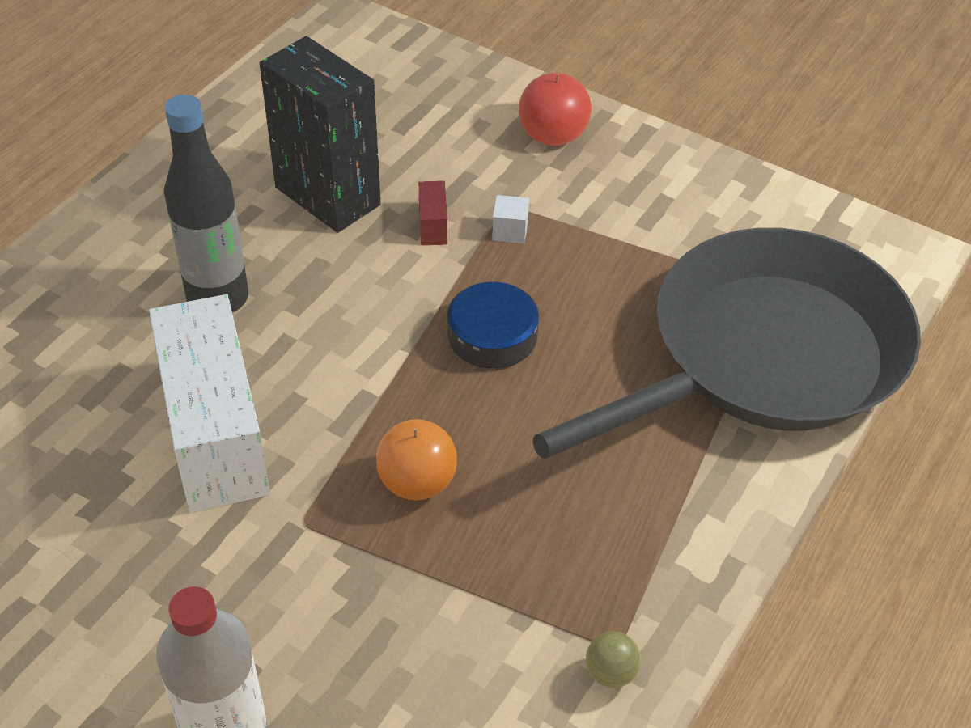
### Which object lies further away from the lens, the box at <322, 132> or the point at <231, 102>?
the point at <231, 102>

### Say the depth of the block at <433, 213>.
Its depth is about 141 centimetres.

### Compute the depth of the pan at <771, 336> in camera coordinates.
Depth: 134 centimetres.

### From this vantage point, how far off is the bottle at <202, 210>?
It's roughly 125 centimetres from the lens.

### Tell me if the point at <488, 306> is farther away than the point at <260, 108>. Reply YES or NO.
NO.

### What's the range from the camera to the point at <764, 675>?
I'd estimate 201 centimetres.

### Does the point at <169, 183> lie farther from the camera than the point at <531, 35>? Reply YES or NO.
NO.

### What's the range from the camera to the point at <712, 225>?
About 145 centimetres.

